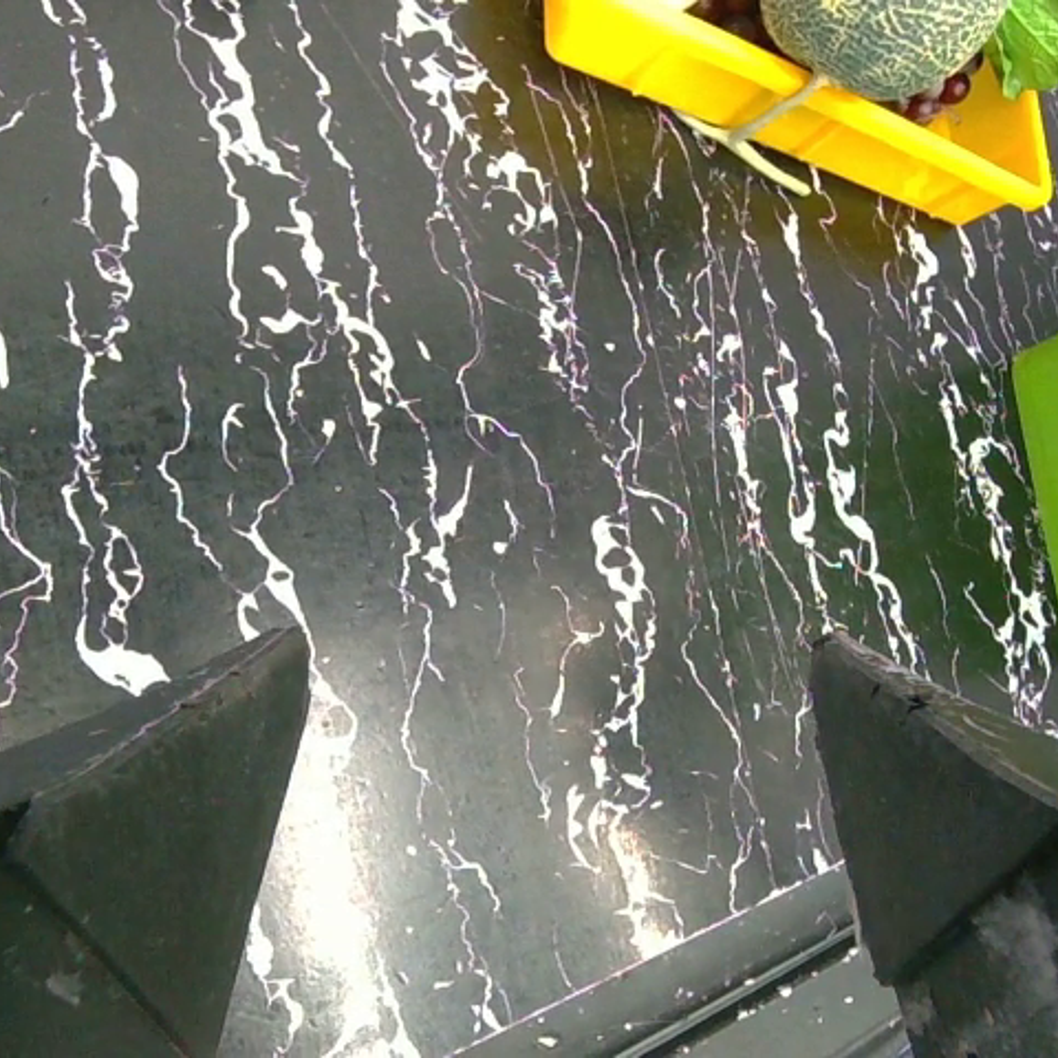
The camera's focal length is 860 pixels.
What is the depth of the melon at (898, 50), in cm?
40.8
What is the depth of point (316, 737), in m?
0.334
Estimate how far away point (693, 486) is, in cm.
45.0
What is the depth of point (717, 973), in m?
0.409
